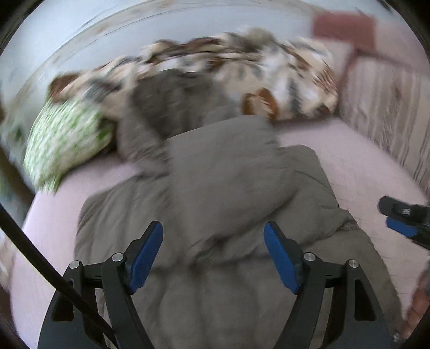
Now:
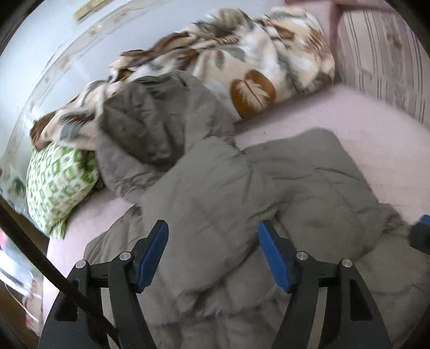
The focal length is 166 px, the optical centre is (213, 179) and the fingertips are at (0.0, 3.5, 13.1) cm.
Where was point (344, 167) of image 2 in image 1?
[317, 175]
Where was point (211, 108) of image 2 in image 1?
[226, 111]
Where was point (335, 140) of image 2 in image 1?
[316, 158]
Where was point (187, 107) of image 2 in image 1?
[206, 105]
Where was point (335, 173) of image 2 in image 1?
[309, 178]
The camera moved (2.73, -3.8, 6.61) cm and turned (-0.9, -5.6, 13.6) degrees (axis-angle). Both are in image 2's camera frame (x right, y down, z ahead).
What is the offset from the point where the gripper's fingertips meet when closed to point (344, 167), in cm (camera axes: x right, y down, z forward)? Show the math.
In image 1: (317, 175)
Lens distortion: too large to triangulate
Depth ≈ 15.5 cm
Right of the camera ≈ 15.9 cm
Down from the camera ≈ -1.6 cm
From the fingertips = (right, down, depth) - fingertips = (15.9, -1.6, 15.5) - (0.0, 3.5, 13.1) = (15.9, -5.1, 2.4) cm
Would the fingertips close on that exact spot? no
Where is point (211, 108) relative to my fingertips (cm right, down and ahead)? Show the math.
In image 1: (226, 111)
Lens distortion: small
With the camera's turn undone = (226, 111) rotated by (0.9, 5.6, -13.6) degrees = (225, 104)
Shift in x = 225 - 211 = 14 px
Pixels from centre = 225 - 213 = 12 px
Depth = (focal length * move right - pixels from centre * move ahead) / shift = (166 * 2.73 - 12 * 6.61) / 14 = (453.18 - 79.32) / 14 = 373.86 / 14 = 26.7 cm
Right of the camera ≈ -0.4 cm
Down from the camera ≈ -12.2 cm
From the fingertips = (right, down, depth) - fingertips = (-0.4, -12.2, 26.7) - (0.0, 3.5, 13.1) = (-0.4, -15.7, 13.6) cm
Would the fingertips close on that exact spot? no
